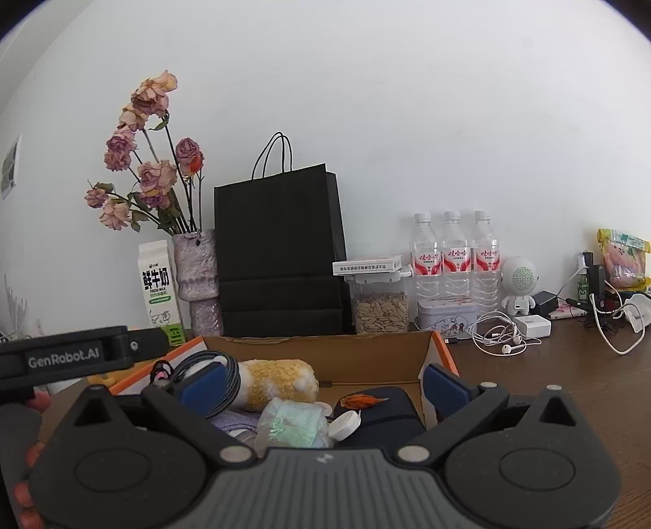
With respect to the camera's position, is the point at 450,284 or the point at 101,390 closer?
the point at 101,390

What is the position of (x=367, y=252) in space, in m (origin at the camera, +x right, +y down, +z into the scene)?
(0.087, -0.088, 0.633)

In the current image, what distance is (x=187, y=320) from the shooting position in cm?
68.1

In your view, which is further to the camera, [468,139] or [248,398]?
[468,139]

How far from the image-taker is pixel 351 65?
554 mm

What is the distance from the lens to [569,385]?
0.273 meters

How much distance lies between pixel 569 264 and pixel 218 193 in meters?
0.796

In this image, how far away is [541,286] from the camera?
0.556m

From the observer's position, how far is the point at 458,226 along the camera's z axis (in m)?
0.557

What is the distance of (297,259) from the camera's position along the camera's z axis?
55.2 centimetres

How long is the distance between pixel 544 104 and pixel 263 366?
798mm

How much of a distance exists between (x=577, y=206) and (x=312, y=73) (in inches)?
27.48

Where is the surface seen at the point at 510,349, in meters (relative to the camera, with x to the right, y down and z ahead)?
(0.283, 0.085, 0.398)

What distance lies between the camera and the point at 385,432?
209mm

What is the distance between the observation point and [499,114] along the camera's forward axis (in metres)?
0.505

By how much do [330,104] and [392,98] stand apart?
0.455ft

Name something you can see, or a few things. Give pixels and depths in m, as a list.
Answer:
- tissue pack [293,423]: 0.195 m
- earphones [503,336]: 0.452 m

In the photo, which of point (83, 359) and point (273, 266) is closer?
point (83, 359)
